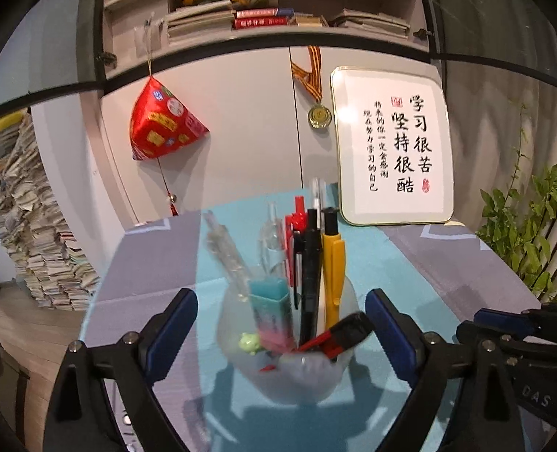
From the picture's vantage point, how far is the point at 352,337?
0.09 metres

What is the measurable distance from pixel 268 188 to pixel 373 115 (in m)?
0.40

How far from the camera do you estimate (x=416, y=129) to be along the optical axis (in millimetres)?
265

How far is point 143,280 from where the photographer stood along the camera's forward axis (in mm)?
258

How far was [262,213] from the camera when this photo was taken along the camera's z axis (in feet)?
1.19

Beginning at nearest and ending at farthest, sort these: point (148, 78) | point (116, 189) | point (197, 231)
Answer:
1. point (197, 231)
2. point (148, 78)
3. point (116, 189)

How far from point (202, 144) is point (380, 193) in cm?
44.3

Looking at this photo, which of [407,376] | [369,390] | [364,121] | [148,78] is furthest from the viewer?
[148,78]

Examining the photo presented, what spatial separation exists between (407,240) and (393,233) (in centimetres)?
2.3

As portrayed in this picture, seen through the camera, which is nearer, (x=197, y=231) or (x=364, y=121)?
(x=364, y=121)

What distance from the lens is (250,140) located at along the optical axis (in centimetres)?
54.5

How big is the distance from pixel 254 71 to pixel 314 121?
0.20 m

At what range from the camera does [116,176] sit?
0.51 meters

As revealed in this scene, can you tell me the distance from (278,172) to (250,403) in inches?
21.88

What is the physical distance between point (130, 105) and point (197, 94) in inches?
7.41

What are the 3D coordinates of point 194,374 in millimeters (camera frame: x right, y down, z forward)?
(-75, 131, 156)

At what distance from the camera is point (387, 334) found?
82mm

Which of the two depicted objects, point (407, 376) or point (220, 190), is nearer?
point (407, 376)

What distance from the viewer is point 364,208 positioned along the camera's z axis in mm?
300

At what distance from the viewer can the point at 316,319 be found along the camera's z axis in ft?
0.37

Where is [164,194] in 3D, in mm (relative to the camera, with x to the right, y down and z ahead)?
(-325, -90, 577)

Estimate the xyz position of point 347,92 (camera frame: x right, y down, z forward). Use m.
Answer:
(0.099, -0.194, 0.273)

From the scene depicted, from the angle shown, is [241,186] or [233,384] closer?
[233,384]
